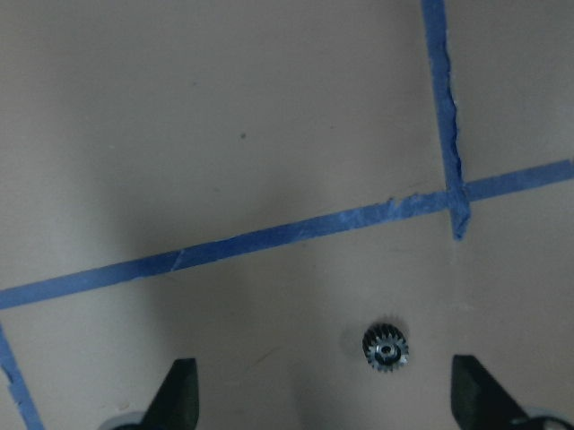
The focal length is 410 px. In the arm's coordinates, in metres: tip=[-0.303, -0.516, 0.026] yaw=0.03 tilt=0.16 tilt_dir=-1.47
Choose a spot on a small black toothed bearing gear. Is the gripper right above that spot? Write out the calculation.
Small black toothed bearing gear: at (386, 347)
Spot straight below the gripper: (315, 321)
Gap right in the picture ≈ 0.034 m
Gap up in the picture ≈ -0.015 m
Picture right, in the arm's axes = (cos(yaw), sin(yaw)) = (cos(0.03), sin(0.03)) = (1.000, 0.030)
Picture up, in the arm's axes = (-sin(yaw), cos(yaw)) = (-0.030, 1.000)
Move = gap right × picture right + gap up × picture up = 0.034 × (1.000, 0.030) + (-0.015) × (-0.030, 1.000) = (0.034, -0.014) m
New position = tip + move = (-0.303, -0.516) + (0.034, -0.014) = (-0.269, -0.530) m
Distance to move = √(0.034² + (-0.014)²) = 0.037 m
Lined up (within 0.02 m)? 0.037 ≥ 0.02, so no
